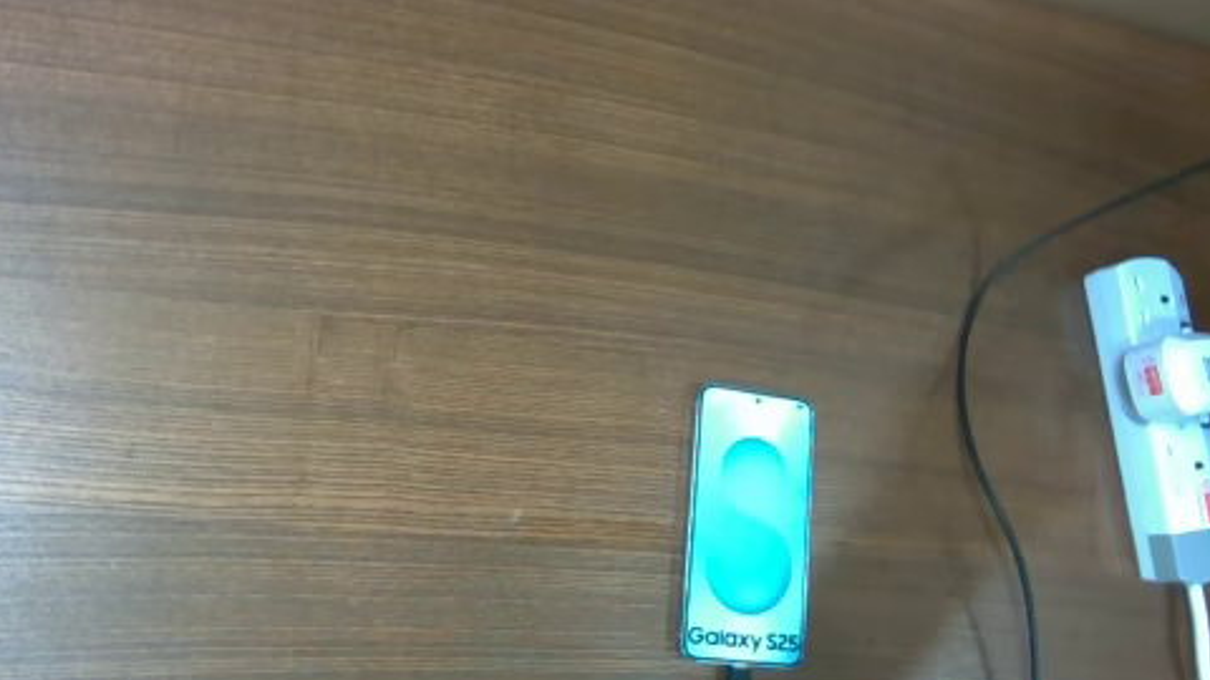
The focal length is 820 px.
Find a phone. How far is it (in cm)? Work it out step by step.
Location: (744, 618)
Opposite edges: (741, 664), (755, 395)
Apparent size = √((755 - 741)² + (664 - 395)²) = 269 px
True size ≈ 14.4 cm
Distance = focal length × true size / apparent size = 820 × 14.4 / 269 = 43.9 cm
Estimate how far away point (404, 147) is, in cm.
42.4
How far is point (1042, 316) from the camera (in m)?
0.523
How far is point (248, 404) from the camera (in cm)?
38.5
